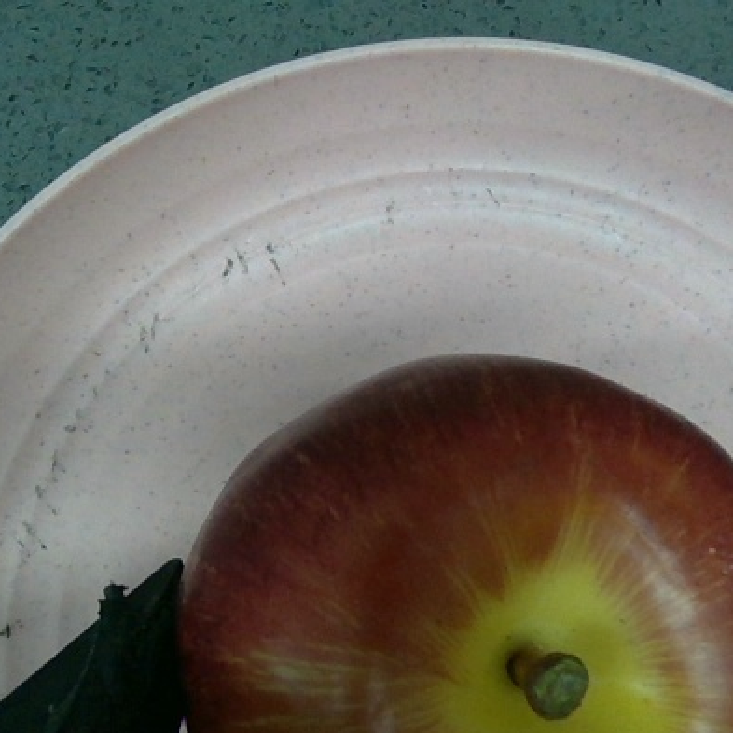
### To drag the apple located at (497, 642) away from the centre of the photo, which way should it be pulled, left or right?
right

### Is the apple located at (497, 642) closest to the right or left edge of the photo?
right

